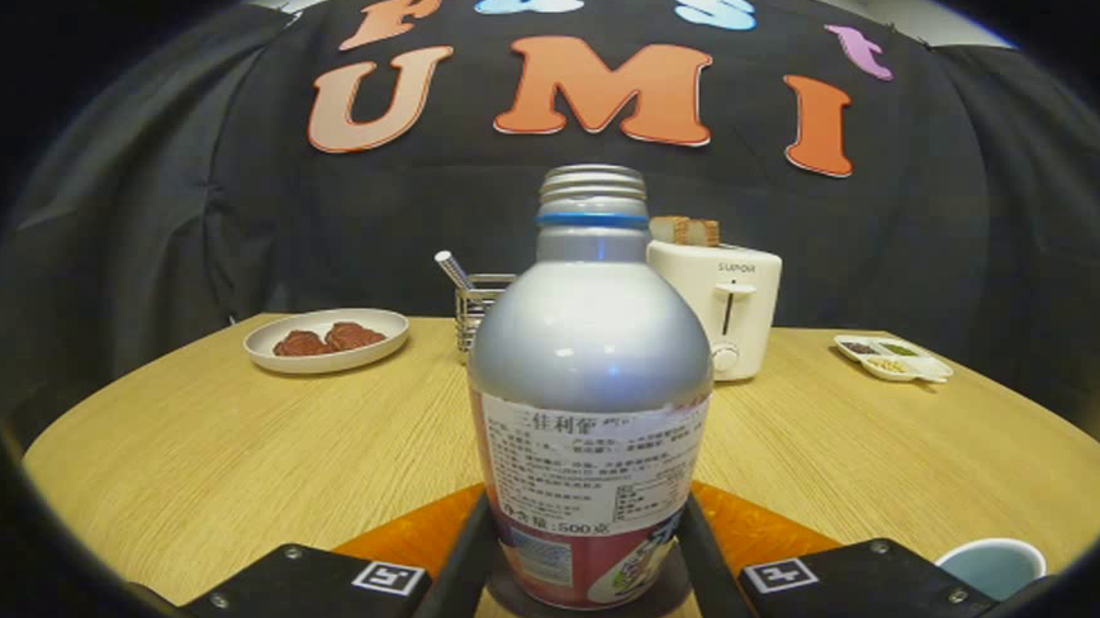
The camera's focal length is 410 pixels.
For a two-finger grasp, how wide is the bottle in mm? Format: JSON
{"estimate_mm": 63}
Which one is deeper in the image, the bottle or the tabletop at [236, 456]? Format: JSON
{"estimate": "tabletop"}
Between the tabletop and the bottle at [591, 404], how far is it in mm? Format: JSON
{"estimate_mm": 311}
